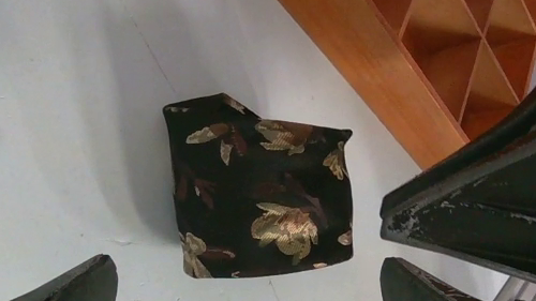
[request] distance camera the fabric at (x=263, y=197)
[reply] Estimated at 19.1 centimeters.
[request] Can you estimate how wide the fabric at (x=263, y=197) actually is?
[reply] 7.8 centimeters wide.
